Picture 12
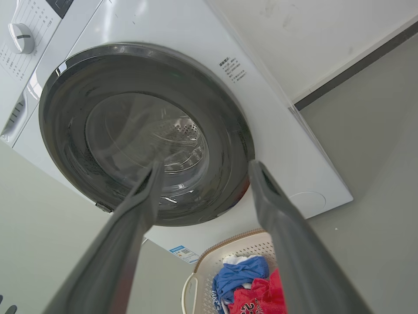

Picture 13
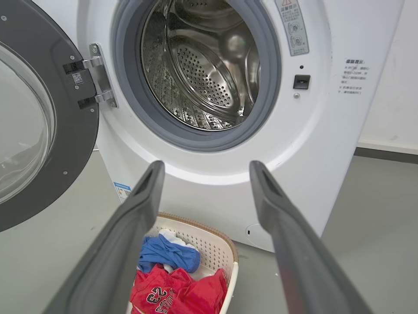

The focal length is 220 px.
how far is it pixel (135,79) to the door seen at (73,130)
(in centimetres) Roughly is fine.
17
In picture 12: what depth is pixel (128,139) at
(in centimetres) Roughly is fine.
55
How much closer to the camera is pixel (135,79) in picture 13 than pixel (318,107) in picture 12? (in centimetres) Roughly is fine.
47
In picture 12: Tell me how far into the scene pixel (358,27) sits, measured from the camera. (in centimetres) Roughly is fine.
82
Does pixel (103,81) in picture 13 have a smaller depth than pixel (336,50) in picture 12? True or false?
true
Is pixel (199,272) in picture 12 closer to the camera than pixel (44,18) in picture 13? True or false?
false
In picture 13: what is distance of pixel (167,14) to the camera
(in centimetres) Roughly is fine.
70
